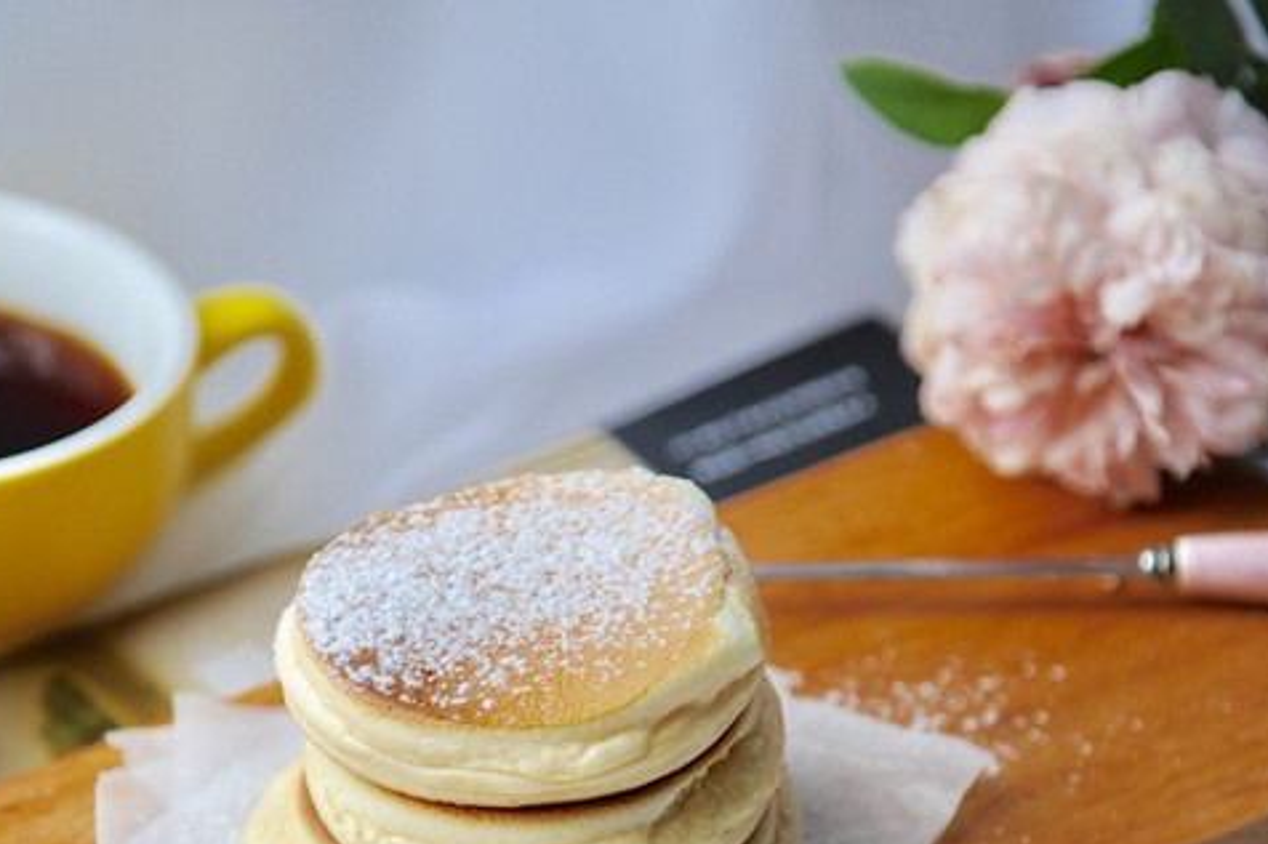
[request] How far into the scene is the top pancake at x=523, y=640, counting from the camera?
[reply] 54.5 centimeters
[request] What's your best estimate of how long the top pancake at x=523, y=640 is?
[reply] 7.2 centimeters
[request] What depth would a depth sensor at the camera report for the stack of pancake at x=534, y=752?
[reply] 53.0 centimeters
